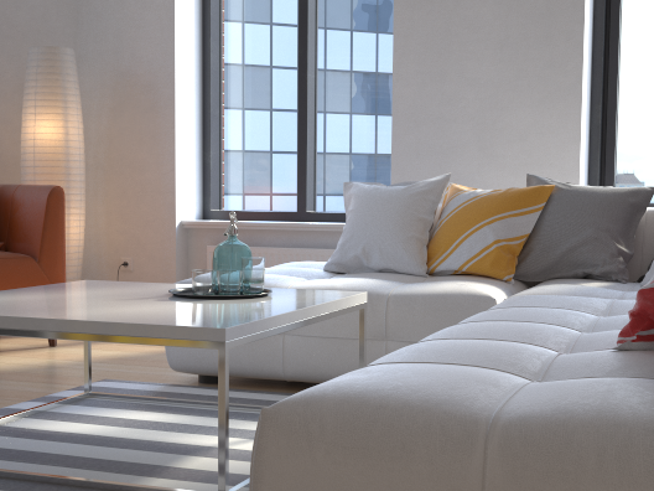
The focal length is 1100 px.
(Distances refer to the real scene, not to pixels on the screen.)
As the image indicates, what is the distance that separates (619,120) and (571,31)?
0.66 meters

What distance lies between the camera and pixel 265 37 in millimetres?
6656

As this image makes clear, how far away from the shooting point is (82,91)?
21.6ft

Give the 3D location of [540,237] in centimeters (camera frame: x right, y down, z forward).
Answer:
(88, -3, 451)

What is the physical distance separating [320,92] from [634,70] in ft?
5.91

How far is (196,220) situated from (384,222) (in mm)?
2188

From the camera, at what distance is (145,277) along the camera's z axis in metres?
6.48

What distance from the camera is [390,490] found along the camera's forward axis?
1.78 meters

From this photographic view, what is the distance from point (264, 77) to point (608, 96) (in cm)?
204

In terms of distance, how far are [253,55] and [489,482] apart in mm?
5229

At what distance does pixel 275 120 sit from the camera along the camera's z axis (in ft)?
21.8

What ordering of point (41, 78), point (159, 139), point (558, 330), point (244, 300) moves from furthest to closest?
1. point (159, 139)
2. point (41, 78)
3. point (244, 300)
4. point (558, 330)

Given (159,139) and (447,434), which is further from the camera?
(159,139)

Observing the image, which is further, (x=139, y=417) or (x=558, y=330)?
(x=139, y=417)

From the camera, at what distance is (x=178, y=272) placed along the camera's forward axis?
21.1 ft

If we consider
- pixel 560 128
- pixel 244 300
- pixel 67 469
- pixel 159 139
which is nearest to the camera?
pixel 67 469

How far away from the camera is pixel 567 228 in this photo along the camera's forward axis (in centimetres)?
446

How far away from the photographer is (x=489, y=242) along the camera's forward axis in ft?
14.7

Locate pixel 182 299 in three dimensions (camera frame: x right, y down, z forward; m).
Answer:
(-0.44, 0.16, 3.35)

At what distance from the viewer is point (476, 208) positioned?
4.59 m

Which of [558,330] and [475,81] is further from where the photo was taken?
[475,81]

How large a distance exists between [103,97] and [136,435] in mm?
3520

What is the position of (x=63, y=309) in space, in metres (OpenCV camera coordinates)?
(-0.73, 0.18, 3.04)
